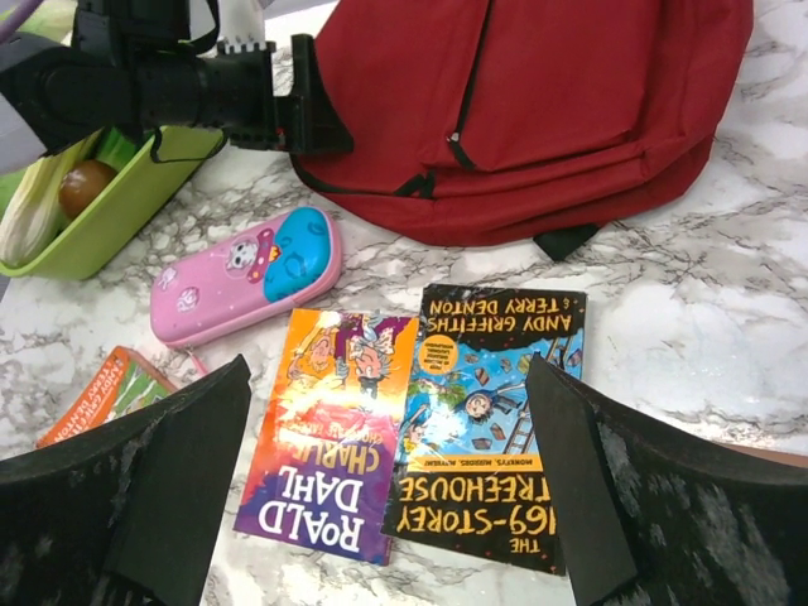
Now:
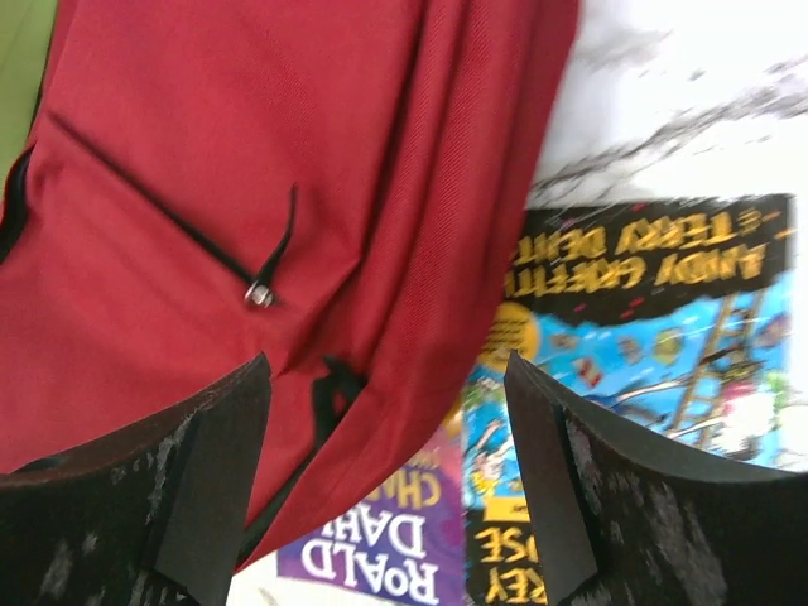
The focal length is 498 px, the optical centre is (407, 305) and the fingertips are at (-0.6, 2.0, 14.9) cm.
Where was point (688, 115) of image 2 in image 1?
[546, 259]
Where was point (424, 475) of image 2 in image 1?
[370, 449]
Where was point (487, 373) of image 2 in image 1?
[426, 374]
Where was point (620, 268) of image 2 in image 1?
[504, 321]
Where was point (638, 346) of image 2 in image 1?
[510, 363]
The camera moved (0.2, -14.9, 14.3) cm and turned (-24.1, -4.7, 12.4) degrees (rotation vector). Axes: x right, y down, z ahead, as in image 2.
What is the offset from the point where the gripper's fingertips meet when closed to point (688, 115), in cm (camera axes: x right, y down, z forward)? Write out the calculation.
Match in image 1: (546, 259)
Lens distortion: small
With the camera's turn undone = (546, 259) rotated by (24.1, 4.7, -12.4) degrees = (576, -21)
Parallax in y = -21 − 115 = -136 px
Pixels from centre = -21 − 305 = -326 px
Depth = (focal length × move down − pixels from centre × move ahead) ÷ parallax = (498 × (-14.9) − (-326) × 14.3) ÷ (-136) = (-7420.2 − (-4661.8)) ÷ (-136) = -2758.4 ÷ (-136) = 20.3 cm
Right of the camera ≈ 11.6 cm
Down from the camera ≈ -7.9 cm
Offset = (right, down, depth) − fingertips = (11.6, -7.9, 20.3) − (-0.6, 2.0, 14.9) = (12.2, -9.9, 5.4) cm
Is that point where the fingertips would close? no
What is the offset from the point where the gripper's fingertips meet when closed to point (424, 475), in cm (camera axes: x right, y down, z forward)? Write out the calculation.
Match in image 1: (370, 449)
Lens distortion: small
With the camera's turn undone = (370, 449) rotated by (24.1, 4.7, -12.4) degrees = (420, 237)
Parallax in y = 237 − 475 = -238 px
Pixels from centre = 237 − 305 = -68 px
Depth = (focal length × move down − pixels from centre × move ahead) ÷ parallax = (498 × (-14.9) − (-68) × 14.3) ÷ (-238) = (-7420.2 − (-972.4)) ÷ (-238) = -6447.8 ÷ (-238) = 27.1 cm
Right of the camera = (x − centre x) × depth ÷ focal length = (424 − 407) × 27.1 ÷ 498 = 0.9 cm
Down from the camera = (y − centre y) × depth ÷ focal length = (475 − 305) × 27.1 ÷ 498 = 9.3 cm
Offset = (right, down, depth) − fingertips = (0.9, 9.3, 27.1) − (-0.6, 2.0, 14.9) = (1.5, 7.3, 12.2) cm
Is that point where the fingertips would close? no
